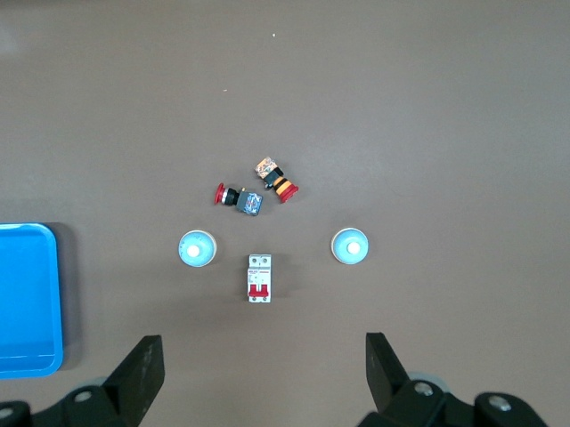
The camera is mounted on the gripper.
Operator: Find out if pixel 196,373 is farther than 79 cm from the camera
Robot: no
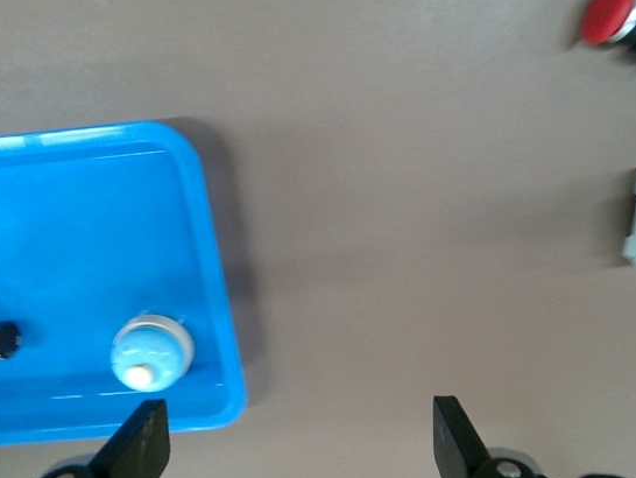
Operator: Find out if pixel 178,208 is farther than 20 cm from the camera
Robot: yes
